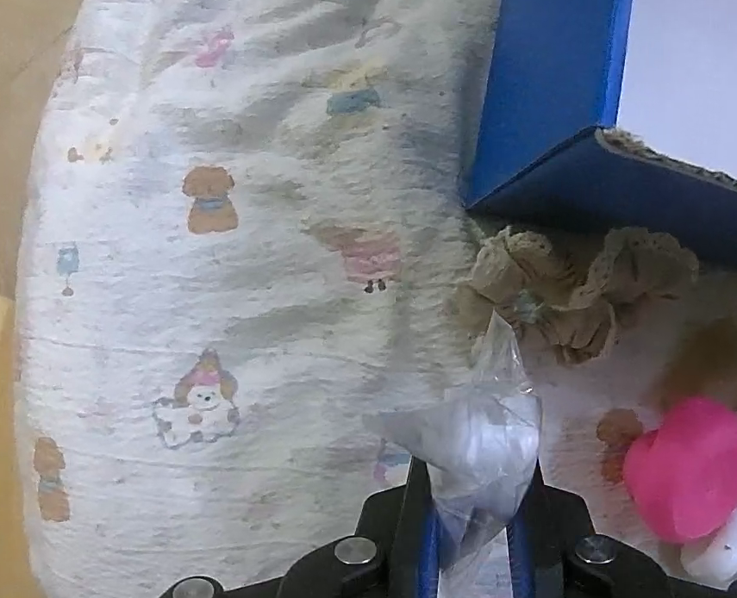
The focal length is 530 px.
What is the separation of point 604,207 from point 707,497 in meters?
0.098

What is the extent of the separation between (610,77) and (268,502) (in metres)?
0.152

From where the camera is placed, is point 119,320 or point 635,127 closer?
point 119,320

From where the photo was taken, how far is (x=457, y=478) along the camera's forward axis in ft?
0.281

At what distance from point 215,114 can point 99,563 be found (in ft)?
0.538

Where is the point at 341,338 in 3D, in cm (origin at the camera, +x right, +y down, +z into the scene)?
(-0.9, 1.3, 17.6)

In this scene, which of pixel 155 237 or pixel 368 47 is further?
pixel 368 47

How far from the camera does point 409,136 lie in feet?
0.613

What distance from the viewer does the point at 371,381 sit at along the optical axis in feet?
0.570

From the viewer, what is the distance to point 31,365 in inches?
6.46

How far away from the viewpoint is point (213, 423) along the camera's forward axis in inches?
6.58

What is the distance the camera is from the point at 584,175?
0.100 meters

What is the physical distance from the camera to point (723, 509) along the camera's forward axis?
0.442 ft

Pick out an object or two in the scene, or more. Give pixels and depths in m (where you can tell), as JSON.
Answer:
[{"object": "clear plastic bag", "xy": [478, 441]}, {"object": "blue box", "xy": [555, 40], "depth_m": 0.107}]

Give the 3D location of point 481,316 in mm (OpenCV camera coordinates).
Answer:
(36, 6, 165)

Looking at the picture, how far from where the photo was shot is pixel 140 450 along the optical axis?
0.159 m

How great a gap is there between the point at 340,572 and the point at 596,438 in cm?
12.8

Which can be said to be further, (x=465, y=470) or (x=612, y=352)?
(x=612, y=352)
